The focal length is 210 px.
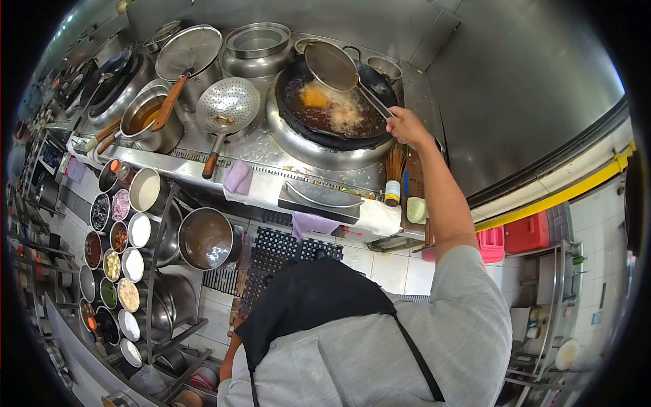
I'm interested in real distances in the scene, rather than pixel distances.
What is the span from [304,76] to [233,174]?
1.550 feet

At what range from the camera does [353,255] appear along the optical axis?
139.2 cm

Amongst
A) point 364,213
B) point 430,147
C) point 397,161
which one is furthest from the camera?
point 397,161

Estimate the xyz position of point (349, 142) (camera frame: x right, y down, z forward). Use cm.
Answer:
(7.9, -20.0, 65.6)

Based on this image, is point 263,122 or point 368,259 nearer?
point 263,122

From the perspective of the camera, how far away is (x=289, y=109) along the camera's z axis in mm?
622

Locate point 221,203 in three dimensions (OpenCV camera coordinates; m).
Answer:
(-0.631, 0.000, 1.154)

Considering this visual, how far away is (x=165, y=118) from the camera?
37.1 cm

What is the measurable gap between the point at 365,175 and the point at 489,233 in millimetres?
922

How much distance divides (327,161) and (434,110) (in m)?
0.656

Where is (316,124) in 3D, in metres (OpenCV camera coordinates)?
(-0.026, -0.252, 0.627)

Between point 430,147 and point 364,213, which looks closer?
point 430,147

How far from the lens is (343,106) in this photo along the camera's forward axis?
2.210ft

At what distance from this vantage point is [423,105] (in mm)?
877

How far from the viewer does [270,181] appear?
63.7 centimetres

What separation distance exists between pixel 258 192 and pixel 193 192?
0.405m

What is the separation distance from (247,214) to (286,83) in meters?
0.900

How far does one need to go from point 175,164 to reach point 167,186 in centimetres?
8.8

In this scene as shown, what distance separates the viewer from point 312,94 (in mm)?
669

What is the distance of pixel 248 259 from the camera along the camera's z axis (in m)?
1.279

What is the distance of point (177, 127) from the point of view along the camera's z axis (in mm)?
631

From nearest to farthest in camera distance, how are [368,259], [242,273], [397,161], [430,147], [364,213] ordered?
[430,147]
[364,213]
[397,161]
[242,273]
[368,259]
